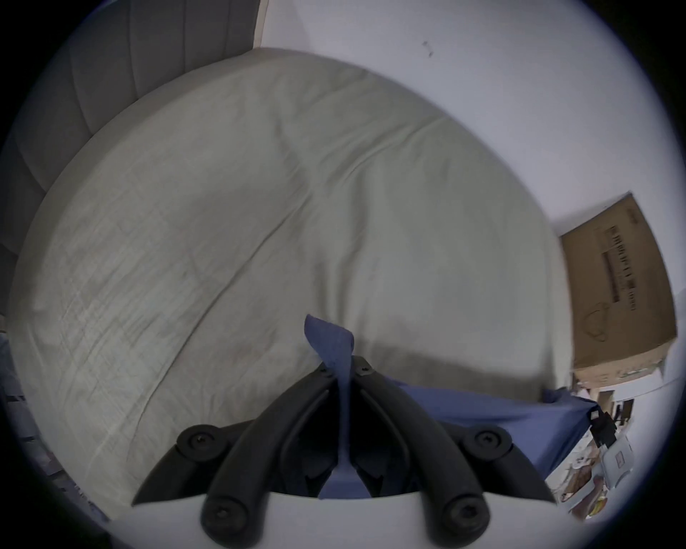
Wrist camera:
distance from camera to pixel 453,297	0.21 m
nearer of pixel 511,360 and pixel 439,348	pixel 439,348
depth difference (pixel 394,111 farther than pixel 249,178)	0.14 m
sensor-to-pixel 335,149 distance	0.22 m
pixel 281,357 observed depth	0.14 m
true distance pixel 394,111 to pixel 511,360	0.49 m
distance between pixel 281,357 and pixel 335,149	0.23 m
